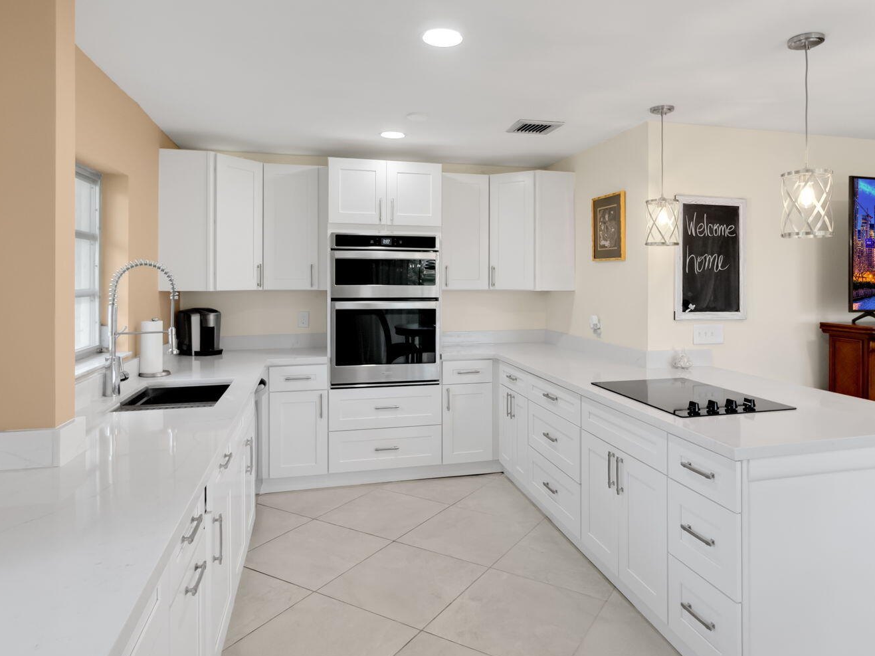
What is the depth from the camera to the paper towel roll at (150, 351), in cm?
312.7
